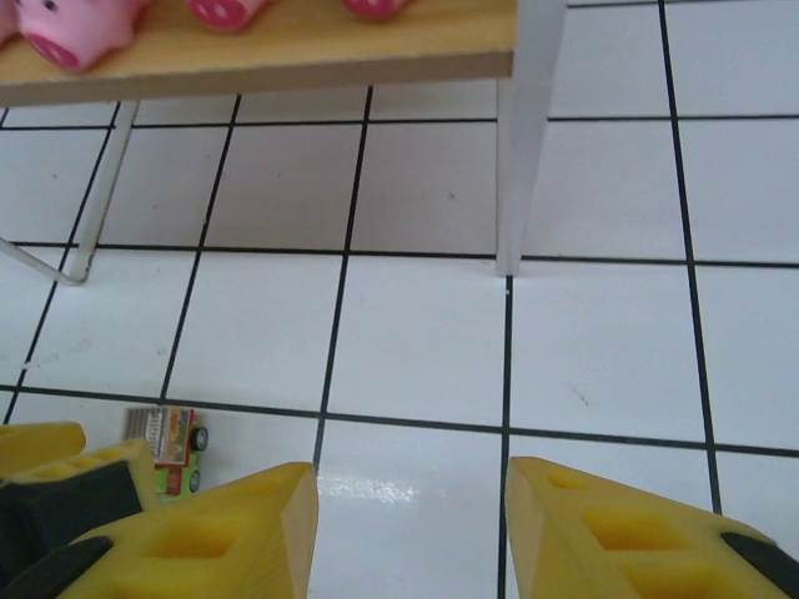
Prompt: Must the end effector translate rightward to align with the white shelf leg located at 526,94?
Response: yes

Prompt: What distance is the white shelf leg located at 526,94 from the camera at?
Response: roughly 14.9 centimeters

Prompt: Given the wrist camera frame, should the end effector be moved up or down to point directly at the white shelf leg located at 526,94?
Response: up

